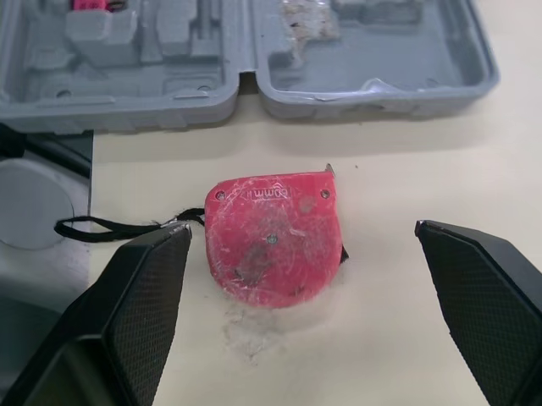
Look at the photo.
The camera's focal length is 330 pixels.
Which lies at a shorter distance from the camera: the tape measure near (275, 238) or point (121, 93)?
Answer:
Should be the tape measure near (275, 238).
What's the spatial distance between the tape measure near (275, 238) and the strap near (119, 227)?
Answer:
Close to 0.073m.
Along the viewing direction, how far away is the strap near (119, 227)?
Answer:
Estimated at 0.153m.
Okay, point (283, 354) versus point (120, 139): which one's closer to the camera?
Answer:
Point (283, 354), it seems.
